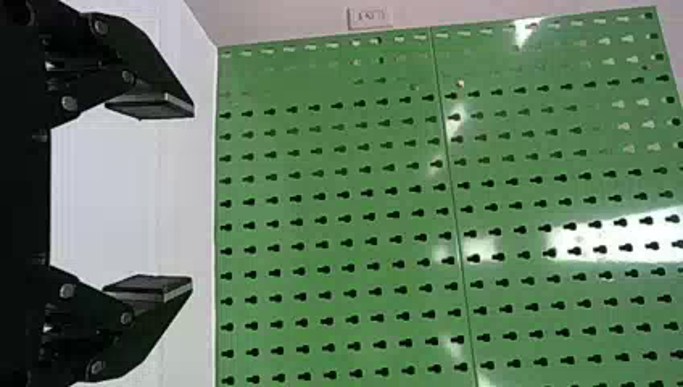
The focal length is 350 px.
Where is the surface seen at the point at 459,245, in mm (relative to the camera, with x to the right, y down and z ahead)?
(237, 99, 691)

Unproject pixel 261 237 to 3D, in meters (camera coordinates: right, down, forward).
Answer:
(-0.161, 0.086, 0.711)

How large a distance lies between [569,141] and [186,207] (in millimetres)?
764

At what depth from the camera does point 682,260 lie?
2.194 ft

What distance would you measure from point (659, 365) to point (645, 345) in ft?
0.125

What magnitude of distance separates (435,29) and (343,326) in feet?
2.187

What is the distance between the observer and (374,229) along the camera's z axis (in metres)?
0.704

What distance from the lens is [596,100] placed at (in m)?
0.728

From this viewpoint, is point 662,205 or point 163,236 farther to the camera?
point 662,205

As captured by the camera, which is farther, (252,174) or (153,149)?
(252,174)

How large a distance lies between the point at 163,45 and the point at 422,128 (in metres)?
0.504

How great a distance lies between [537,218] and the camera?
0.693m

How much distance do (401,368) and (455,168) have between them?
16.03 inches

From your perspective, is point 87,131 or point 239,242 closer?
point 87,131

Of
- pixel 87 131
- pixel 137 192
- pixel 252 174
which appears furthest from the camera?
pixel 252 174

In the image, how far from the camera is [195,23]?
0.691 metres

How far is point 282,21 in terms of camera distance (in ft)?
3.115

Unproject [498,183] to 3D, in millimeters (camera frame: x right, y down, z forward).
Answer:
(323, -26, 708)

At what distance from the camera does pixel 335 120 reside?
2.440 feet

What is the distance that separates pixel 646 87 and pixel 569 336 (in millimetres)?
544

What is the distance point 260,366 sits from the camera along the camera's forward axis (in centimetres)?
67.4

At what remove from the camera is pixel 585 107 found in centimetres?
72.7

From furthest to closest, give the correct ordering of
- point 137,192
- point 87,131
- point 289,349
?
point 289,349
point 137,192
point 87,131
